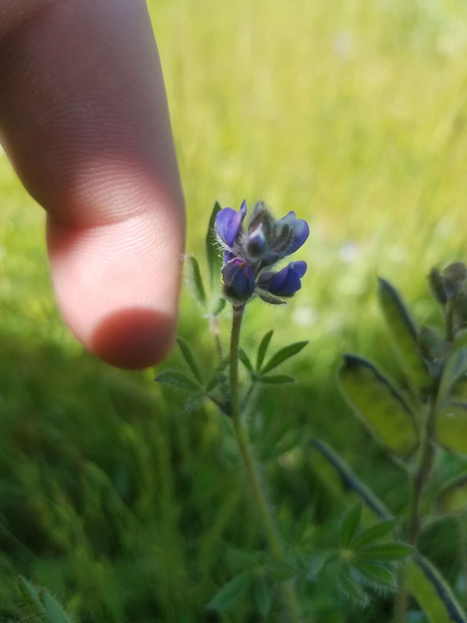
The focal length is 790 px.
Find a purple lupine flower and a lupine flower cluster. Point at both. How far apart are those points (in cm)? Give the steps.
Purple lupine flower: at (283, 280), depth: about 11.4 cm
Lupine flower cluster: at (260, 253), depth: about 11.3 cm
Difference across the image: about 0.5 cm
Depth difference = 11.4 - 11.3 = 0.1 cm
Distance = sqrt(difference across the image^2 + depth difference^2) = sqrt(0.5^2 + 0.1^2) = 0.5 cm
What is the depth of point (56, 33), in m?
0.15
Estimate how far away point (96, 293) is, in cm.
16.5
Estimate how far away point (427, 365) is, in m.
0.14
